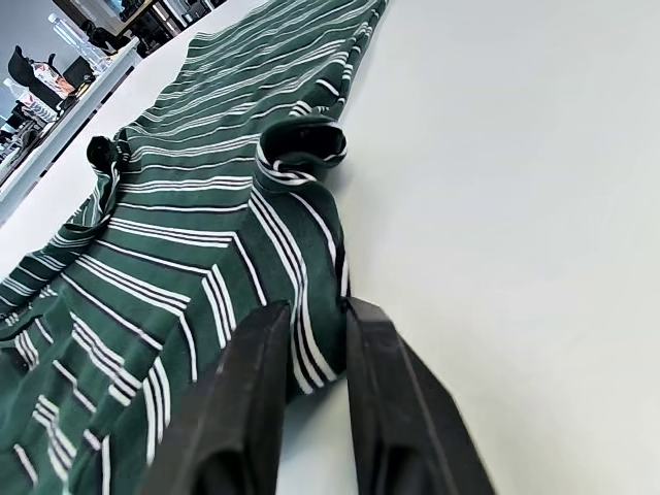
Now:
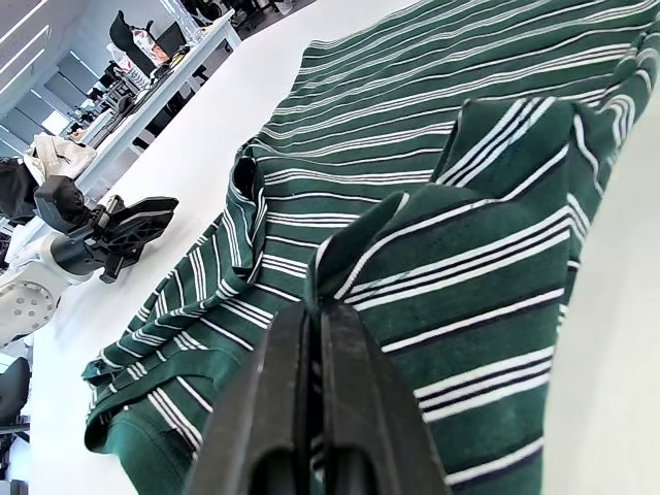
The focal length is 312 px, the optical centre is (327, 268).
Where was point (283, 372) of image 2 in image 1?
on the gripper
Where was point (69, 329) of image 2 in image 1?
out of view
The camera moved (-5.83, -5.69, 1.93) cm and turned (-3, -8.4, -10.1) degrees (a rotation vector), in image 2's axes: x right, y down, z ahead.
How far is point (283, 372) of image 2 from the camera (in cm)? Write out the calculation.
In image 1: it moves with the camera, so can't triangulate
Depth ≈ 6.6 cm
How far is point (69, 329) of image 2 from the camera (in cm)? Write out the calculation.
In image 1: out of view, so can't triangulate
Depth ≈ 39.3 cm
